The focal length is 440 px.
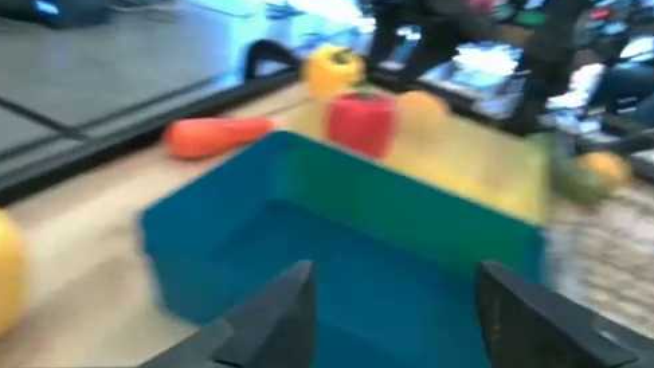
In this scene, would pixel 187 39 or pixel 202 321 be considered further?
pixel 187 39

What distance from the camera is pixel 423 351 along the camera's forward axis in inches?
11.75

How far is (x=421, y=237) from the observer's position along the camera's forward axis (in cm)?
38.7

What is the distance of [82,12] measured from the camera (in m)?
3.264

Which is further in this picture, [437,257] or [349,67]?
[349,67]

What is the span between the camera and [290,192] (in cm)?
42.3

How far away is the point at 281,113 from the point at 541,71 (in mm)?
403

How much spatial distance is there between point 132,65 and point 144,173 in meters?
2.839

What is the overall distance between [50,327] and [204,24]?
412.2 cm

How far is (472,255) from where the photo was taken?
373 mm

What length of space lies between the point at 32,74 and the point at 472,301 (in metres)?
2.887

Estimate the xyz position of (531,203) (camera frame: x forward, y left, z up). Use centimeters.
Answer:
(51.5, -25.0, -2.4)

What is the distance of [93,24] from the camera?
3.366m

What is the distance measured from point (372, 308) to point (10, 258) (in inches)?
8.92

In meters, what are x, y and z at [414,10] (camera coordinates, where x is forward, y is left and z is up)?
(0.459, -0.092, 0.182)

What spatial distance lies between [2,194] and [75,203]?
4.8 cm

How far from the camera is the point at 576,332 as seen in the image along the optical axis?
6.5cm

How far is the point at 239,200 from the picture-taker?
382mm

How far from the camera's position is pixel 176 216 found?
30.9cm

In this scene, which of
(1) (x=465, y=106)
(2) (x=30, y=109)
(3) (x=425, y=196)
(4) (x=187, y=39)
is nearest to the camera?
(3) (x=425, y=196)

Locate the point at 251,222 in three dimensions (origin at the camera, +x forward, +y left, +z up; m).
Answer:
(0.388, 0.065, -0.034)

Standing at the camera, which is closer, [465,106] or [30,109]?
[465,106]

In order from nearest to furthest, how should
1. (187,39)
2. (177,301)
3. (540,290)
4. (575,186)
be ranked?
(540,290) < (177,301) < (575,186) < (187,39)
